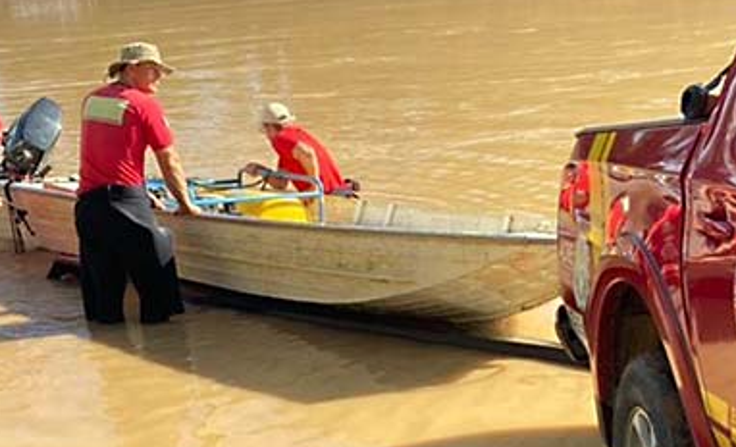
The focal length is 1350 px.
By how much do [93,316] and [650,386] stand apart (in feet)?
17.5

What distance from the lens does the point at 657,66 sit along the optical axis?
16.4m

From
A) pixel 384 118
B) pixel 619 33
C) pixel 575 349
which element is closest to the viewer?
pixel 575 349

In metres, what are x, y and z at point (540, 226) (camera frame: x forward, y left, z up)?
(7.63, -0.98, -0.02)

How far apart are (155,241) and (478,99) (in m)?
7.80

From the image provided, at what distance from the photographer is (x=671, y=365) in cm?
362

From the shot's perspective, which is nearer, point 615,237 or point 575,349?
point 615,237

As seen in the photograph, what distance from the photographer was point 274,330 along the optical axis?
26.5 ft

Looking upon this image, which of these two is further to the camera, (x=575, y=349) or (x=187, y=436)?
(x=187, y=436)

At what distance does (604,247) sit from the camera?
4.15 m

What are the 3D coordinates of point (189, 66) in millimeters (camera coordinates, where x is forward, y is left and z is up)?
(21792, 2797, 2475)

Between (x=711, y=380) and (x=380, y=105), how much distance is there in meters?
13.0

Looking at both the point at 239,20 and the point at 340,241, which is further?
the point at 239,20

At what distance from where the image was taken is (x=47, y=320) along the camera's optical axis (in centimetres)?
892

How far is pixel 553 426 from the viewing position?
590 cm

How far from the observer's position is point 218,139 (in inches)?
585

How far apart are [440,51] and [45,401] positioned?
46.5 feet

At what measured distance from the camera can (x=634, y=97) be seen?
1442 centimetres

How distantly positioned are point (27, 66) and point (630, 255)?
2119 centimetres

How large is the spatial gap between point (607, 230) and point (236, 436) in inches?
111

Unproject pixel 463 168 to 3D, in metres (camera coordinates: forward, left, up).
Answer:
(12.03, -0.86, 0.49)

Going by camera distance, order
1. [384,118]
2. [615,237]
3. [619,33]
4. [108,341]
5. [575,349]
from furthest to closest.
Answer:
1. [619,33]
2. [384,118]
3. [108,341]
4. [575,349]
5. [615,237]

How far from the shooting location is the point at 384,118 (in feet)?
49.8
